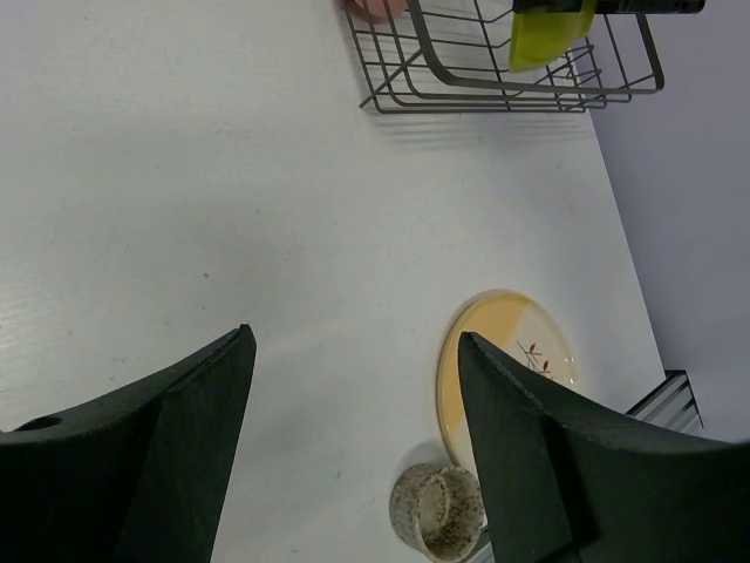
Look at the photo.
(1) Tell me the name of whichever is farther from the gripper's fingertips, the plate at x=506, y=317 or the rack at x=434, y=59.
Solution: the plate
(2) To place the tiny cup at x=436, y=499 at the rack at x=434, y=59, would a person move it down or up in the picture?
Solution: up
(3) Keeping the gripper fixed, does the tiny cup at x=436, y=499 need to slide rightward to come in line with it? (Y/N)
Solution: N
